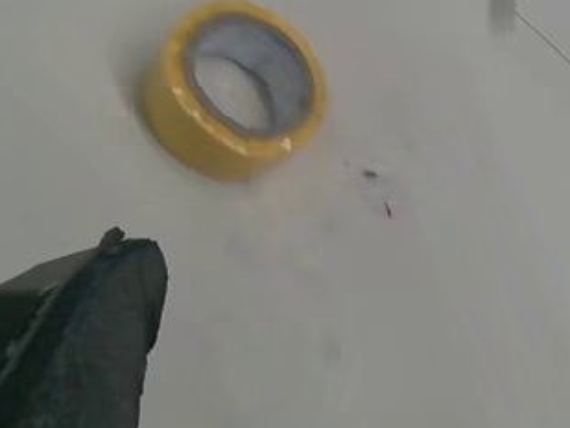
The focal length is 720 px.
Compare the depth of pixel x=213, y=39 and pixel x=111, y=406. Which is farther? Pixel x=213, y=39
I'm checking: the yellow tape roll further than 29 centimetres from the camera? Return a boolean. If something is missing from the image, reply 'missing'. False
